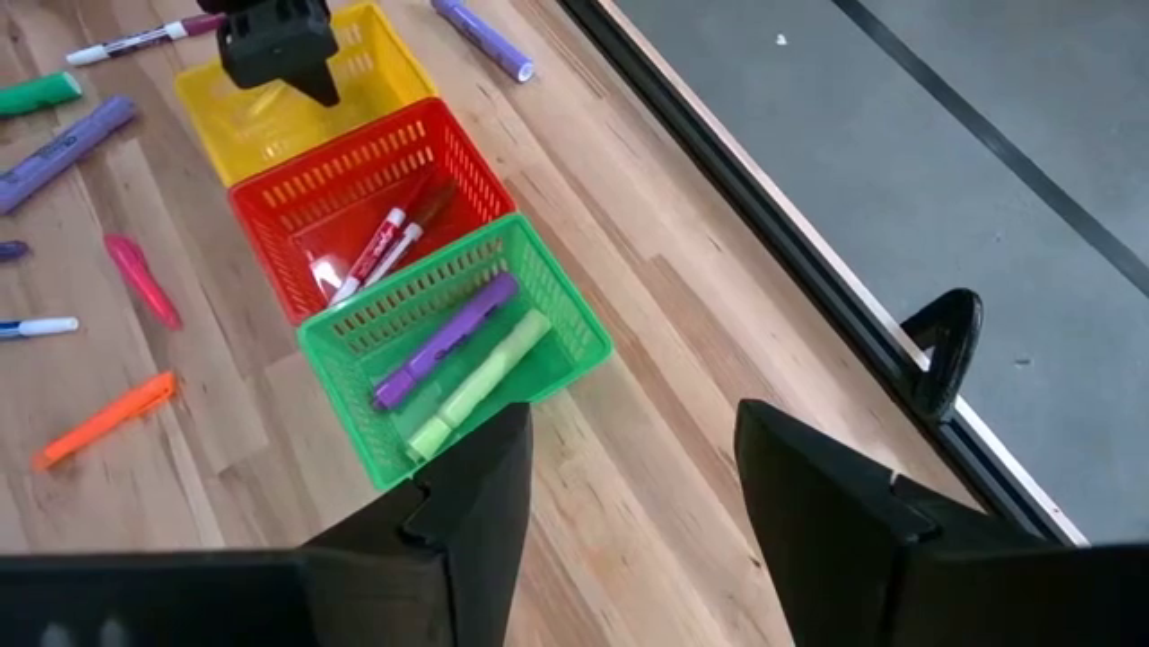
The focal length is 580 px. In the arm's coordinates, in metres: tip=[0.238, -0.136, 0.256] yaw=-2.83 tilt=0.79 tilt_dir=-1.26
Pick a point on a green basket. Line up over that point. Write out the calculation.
Green basket: at (537, 342)
Where the gripper would land: (597, 540)
Error right in the picture ≈ -0.041 m
Error up in the picture ≈ 0.124 m
Picture right, in the arm's axes = (cos(yaw), sin(yaw)) = (cos(-2.83), sin(-2.83)) = (-0.952, -0.307)
Picture up, in the arm's axes = (-sin(yaw), cos(yaw)) = (0.307, -0.952)
Move = error right · picture right + error up · picture up = -0.041 · (-0.952, -0.307) + 0.124 · (0.307, -0.952) = (0.077, -0.105) m
New position = tip + move = (0.238, -0.136) + (0.077, -0.105) = (0.315, -0.241) m
Distance to move = √(0.077² + (-0.105)²) = 0.130 m
Lined up before moving (within 0.02 m)? 0.130 ≥ 0.02, so no
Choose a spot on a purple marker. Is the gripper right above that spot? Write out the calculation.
Purple marker: at (440, 342)
Where the gripper would land: (597, 540)
Error right in the picture ≈ -0.102 m
Error up in the picture ≈ 0.116 m
Picture right, in the arm's axes = (cos(yaw), sin(yaw)) = (cos(-2.83), sin(-2.83)) = (-0.952, -0.307)
Picture up, in the arm's axes = (-sin(yaw), cos(yaw)) = (0.307, -0.952)
Move = error right · picture right + error up · picture up = -0.102 · (-0.952, -0.307) + 0.116 · (0.307, -0.952) = (0.133, -0.079) m
New position = tip + move = (0.238, -0.136) + (0.133, -0.079) = (0.371, -0.215) m
Distance to move = √(0.133² + (-0.079)²) = 0.155 m
Lined up (within 0.02 m)? 0.155 ≥ 0.02, so no
